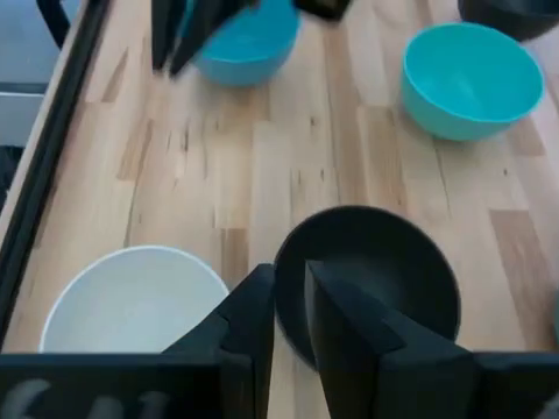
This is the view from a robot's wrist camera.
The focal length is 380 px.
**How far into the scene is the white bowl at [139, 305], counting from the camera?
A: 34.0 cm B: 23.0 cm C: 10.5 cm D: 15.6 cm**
A: 34.0 cm

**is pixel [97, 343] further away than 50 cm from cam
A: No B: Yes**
A: No

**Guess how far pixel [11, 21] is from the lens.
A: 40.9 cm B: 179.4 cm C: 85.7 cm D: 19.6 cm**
B: 179.4 cm

